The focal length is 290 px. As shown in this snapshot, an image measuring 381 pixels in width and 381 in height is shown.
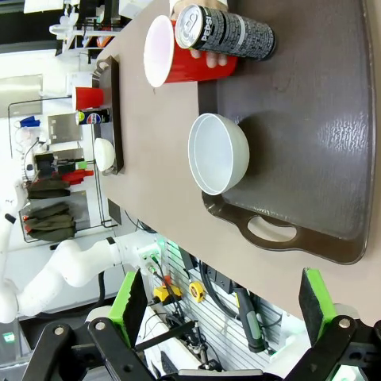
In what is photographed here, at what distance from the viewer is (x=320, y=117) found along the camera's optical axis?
28.8cm

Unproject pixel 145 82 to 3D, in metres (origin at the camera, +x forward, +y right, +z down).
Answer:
(0.674, -0.116, -0.266)

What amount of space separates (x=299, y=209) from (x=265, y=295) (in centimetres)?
16.7

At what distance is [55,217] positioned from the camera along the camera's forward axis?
379.4 cm

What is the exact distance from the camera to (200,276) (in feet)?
2.800

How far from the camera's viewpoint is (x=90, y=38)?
273.9 centimetres

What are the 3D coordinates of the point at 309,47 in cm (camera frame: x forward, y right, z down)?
(27.8, 13.1, -16.4)

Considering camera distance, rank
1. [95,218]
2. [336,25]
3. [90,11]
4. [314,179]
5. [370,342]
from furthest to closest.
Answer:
1. [95,218]
2. [90,11]
3. [314,179]
4. [336,25]
5. [370,342]

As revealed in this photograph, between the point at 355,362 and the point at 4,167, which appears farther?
the point at 4,167

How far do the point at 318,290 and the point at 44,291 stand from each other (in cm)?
106.1

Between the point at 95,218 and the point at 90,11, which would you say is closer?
the point at 90,11

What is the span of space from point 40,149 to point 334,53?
87.5 centimetres

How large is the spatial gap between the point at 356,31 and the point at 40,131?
4172 mm

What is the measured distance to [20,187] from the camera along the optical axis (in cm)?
83.6

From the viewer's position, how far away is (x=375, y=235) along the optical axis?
0.824 feet

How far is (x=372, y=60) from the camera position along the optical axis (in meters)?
0.211

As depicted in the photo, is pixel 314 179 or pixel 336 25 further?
pixel 314 179

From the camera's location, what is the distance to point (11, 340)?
2.922 metres

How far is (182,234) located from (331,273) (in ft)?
1.227

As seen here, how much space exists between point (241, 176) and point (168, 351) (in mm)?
1048

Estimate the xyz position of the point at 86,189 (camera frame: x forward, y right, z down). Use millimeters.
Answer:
(4358, -1637, -11)

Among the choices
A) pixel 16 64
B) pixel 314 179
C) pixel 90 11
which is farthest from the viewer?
pixel 16 64

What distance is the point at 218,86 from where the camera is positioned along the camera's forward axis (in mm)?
432
